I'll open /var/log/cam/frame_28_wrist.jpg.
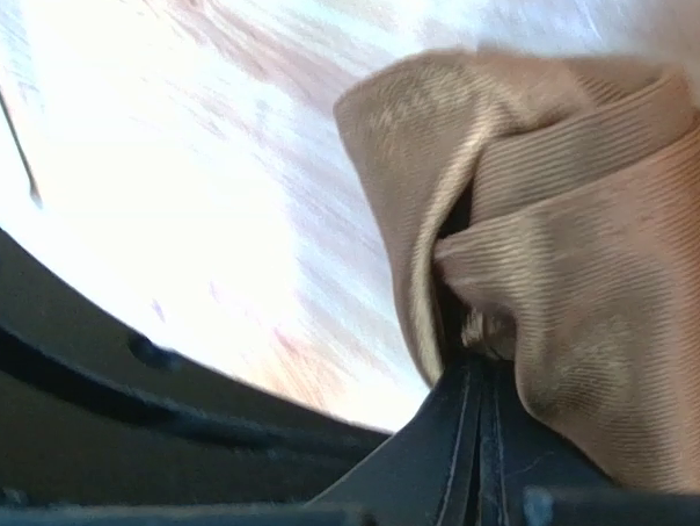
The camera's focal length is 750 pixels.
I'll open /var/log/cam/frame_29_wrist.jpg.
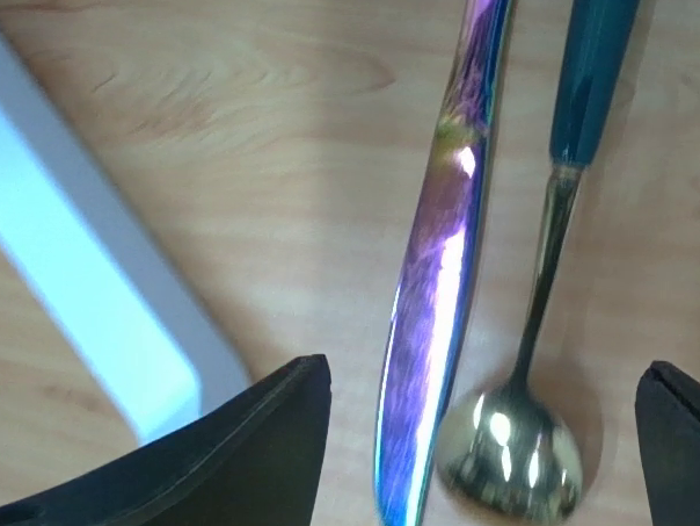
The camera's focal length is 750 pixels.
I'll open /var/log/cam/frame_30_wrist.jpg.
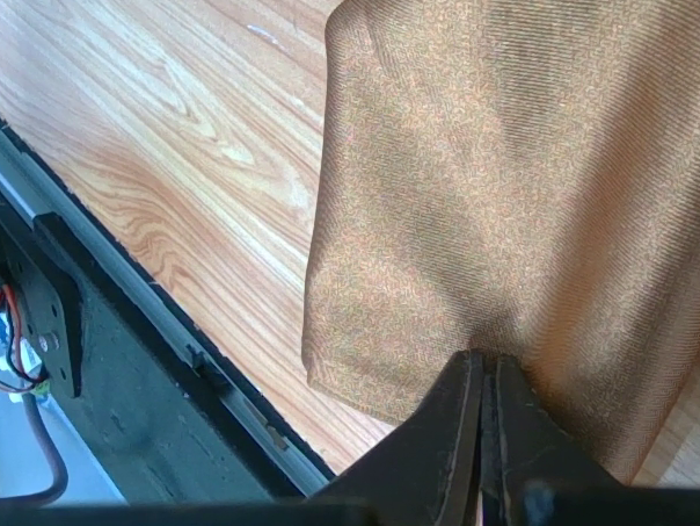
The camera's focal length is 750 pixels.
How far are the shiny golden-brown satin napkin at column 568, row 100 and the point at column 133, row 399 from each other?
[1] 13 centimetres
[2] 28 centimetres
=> 2
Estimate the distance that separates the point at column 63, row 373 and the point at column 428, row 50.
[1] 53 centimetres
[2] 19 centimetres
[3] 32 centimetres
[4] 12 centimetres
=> 3
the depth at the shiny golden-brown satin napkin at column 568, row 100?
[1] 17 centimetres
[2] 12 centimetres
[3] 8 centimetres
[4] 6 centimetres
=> 2
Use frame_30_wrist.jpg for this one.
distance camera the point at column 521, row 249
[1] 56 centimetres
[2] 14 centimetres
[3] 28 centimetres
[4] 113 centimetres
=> 2
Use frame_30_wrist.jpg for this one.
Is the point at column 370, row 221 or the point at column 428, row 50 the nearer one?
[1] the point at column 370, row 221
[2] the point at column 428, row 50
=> 2
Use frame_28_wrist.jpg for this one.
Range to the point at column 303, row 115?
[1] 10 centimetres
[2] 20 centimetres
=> 2
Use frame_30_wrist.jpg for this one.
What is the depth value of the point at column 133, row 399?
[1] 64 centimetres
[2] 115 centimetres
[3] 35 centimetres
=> 3
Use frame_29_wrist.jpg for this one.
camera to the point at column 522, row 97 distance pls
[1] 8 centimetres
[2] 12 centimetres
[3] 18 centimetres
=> 3
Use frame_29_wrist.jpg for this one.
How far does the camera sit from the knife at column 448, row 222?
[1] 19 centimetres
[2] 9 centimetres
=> 1
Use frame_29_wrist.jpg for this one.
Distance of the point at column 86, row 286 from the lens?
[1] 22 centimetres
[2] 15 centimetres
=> 1
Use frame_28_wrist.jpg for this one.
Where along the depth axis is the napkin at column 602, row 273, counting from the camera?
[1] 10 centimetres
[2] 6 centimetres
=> 1
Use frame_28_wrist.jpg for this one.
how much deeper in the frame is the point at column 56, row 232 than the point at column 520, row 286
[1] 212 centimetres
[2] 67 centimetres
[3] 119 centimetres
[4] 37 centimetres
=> 4
